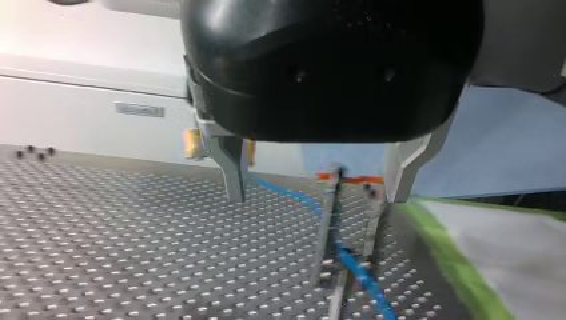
Measure the straight-line distance from the spot at pixel <486, 167> to the spot at pixel <402, 267>. Measure in centimetres. Return JSON.
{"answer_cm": 43.2}
Measure the straight-line distance from the spot at pixel <489, 255> to the spot at pixel <411, 223>. Measure in centimetres. Return JSON.
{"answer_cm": 10.0}
Measure the straight-line distance from the spot at pixel <100, 60> to the spot at pixel <108, 38>. Measure in centimetres. Return JSON.
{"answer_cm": 8.2}
Hey, which is nearer the camera, the spot at pixel <108, 38> or the spot at pixel <538, 231>? Return JSON.
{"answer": "spot at pixel <538, 231>"}
